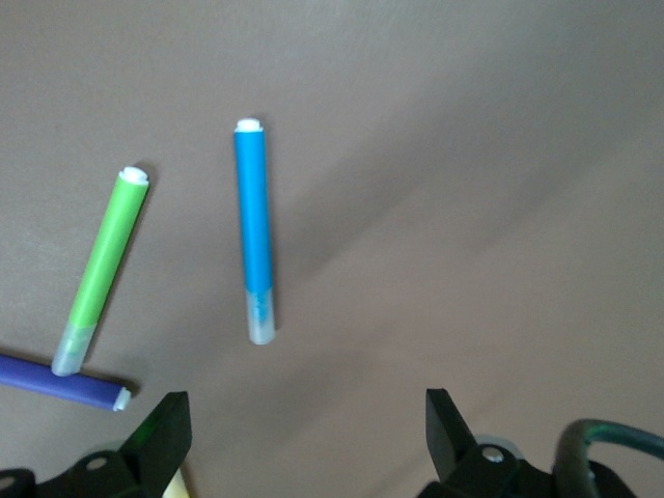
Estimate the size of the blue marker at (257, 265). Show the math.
Real size ≈ 13.8 cm
Endpoints: (248, 118), (262, 345)
Apparent size = √((262 - 248)² + (345 - 118)²) = 227 px
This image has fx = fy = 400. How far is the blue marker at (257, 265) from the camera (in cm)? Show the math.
Distance = focal length × real size / apparent size = 400 × 13.8 / 227 = 24.3 cm
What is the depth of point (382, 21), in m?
0.218
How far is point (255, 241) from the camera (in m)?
0.231
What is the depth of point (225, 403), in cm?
27.5
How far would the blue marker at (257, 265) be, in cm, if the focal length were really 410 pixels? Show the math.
Distance = focal length × real size / apparent size = 410 × 13.8 / 227 = 24.9 cm
